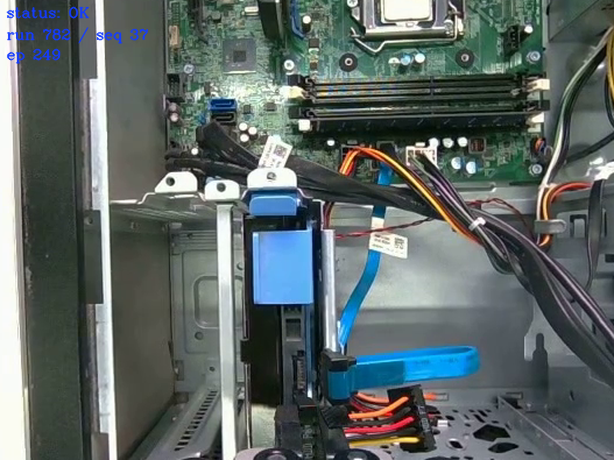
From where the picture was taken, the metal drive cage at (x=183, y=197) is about 0.170 metres away.
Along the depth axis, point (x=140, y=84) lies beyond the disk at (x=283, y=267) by 0.089 metres.
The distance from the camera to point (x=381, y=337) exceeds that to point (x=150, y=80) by 0.049 metres.
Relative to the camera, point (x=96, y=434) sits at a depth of 0.151 metres.
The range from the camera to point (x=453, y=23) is 0.308 metres.
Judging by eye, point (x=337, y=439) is 0.131 metres from the camera.
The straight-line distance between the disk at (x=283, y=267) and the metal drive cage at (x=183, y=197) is 0.046 metres.
